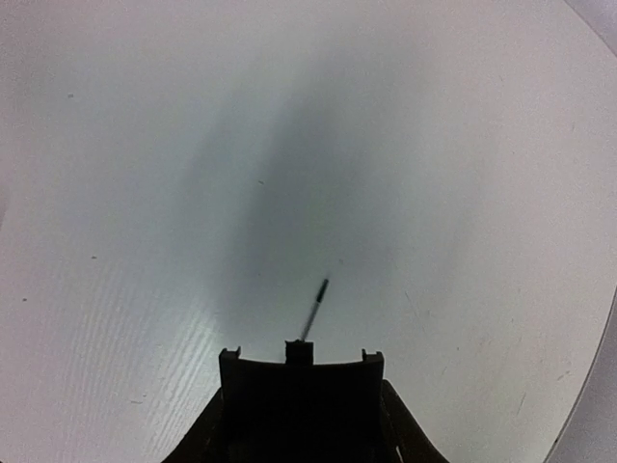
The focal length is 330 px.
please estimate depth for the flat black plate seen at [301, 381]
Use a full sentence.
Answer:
In camera coordinates, the flat black plate seen at [301, 381] has a depth of 2.9in.
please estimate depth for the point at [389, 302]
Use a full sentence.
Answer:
In camera coordinates, the point at [389, 302] has a depth of 8.1in.
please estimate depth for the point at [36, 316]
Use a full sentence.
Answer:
In camera coordinates, the point at [36, 316] has a depth of 6.7in.
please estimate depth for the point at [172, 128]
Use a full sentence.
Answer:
In camera coordinates, the point at [172, 128] has a depth of 7.5in.
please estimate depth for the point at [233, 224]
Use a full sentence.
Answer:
In camera coordinates, the point at [233, 224] has a depth of 7.6in.
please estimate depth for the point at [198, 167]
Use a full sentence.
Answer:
In camera coordinates, the point at [198, 167] has a depth of 7.5in.
